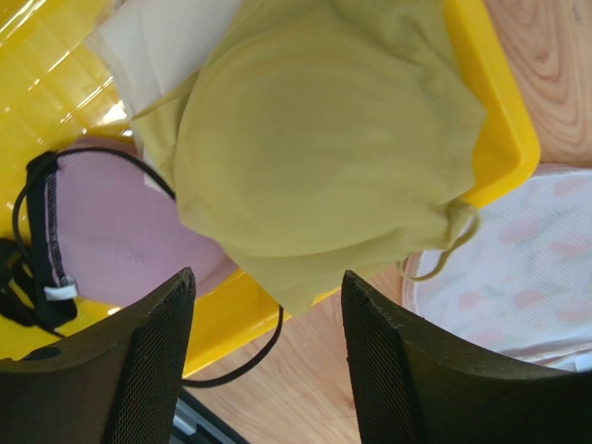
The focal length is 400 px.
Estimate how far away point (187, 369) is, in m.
0.273
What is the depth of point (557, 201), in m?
0.295
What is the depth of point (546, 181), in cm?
28.6
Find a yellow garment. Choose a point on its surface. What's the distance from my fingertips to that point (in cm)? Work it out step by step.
Where the fingertips would meet: at (267, 277), depth: about 14.9 cm
Yellow garment: at (309, 140), depth: about 18.1 cm
Forward = object depth - fingertip depth = 18.1 - 14.9 = 3.2 cm
Right of the fingertips: about 1.9 cm
Down from the fingertips: about -5.8 cm
Total distance = sqrt(forward^2 + right^2 + down^2) = sqrt(3.2^2 + 1.9^2 + (-5.8)^2) = 6.9 cm
